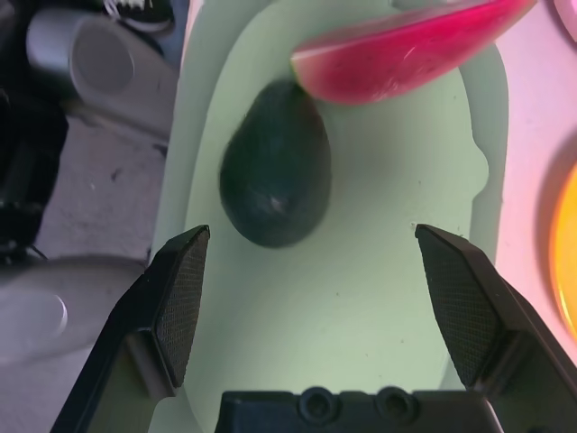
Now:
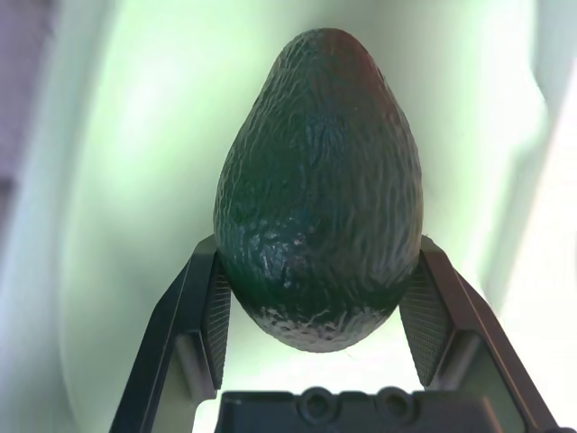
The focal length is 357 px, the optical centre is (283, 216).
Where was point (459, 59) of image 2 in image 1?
[414, 142]
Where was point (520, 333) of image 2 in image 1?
hidden
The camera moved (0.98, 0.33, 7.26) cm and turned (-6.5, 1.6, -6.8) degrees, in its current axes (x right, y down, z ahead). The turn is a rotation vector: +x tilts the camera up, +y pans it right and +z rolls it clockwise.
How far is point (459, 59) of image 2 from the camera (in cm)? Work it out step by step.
Match in image 1: (414, 142)
Lens distortion: small
Corrected for the turn = (414, 142) rotated by (6.5, -1.6, 6.8) degrees = (417, 116)
Disparity in y = 116 - 59 = 57 px
Pixels from centre = 116 - 216 = -100 px
Depth = (focal length * move down - pixels from centre * move ahead) / disparity = (357 * 0.33 - (-100) * 7.26) / 57 = (117.81 - (-726)) / 57 = 843.81 / 57 = 14.8 cm
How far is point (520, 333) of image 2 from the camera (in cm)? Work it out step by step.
Match in image 1: hidden, so can't triangulate
Depth by eye: about 15.2 cm
